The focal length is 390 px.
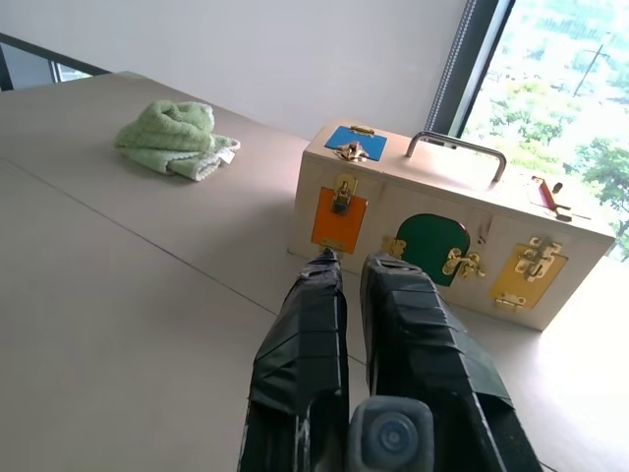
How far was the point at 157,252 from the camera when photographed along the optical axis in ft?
1.378

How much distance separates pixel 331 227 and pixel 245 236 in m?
0.110

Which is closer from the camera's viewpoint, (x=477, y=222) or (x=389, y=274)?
(x=389, y=274)

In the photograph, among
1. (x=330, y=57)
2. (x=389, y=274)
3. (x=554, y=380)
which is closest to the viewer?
(x=389, y=274)

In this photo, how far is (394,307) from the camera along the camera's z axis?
68 millimetres

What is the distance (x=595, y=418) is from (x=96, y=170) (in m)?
0.625

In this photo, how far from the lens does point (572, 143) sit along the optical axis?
1006 millimetres

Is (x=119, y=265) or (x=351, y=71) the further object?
(x=351, y=71)

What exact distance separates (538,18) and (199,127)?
83.0 cm

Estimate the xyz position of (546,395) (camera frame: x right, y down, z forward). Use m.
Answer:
(0.214, 0.144, 0.346)

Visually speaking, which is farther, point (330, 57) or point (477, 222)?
point (330, 57)

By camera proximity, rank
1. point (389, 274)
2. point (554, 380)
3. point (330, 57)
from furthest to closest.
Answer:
point (330, 57) > point (554, 380) > point (389, 274)

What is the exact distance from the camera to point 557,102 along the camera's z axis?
3.175 feet

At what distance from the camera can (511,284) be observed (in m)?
0.391

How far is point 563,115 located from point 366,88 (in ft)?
1.874

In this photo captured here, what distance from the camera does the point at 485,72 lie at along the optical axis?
2.593 ft

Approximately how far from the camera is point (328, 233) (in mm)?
424

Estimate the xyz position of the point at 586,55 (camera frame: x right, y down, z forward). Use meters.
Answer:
(0.649, -0.425, 0.901)

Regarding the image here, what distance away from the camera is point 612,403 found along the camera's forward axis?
0.348 m

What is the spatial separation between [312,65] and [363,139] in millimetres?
441

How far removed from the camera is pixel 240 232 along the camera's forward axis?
46.9 centimetres

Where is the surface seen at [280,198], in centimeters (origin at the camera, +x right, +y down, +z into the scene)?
(-4.1, -5.3, 54.2)

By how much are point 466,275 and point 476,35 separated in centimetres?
52.6
